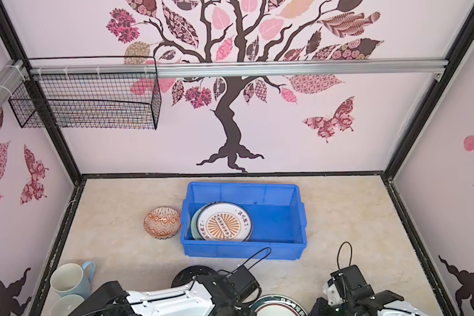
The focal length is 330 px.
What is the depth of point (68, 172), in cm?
120.8
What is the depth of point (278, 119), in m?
1.113
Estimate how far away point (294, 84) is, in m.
1.013
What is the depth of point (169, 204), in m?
1.145
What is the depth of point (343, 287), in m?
0.734
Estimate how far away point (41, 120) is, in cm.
103.7
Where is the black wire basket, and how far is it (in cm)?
(46, 100), 99.4 cm
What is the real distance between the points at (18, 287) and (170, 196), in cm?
52.7
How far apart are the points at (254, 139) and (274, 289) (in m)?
0.532
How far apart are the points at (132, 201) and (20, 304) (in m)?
0.452
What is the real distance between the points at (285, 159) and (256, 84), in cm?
33.3
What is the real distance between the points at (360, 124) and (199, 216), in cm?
64.5
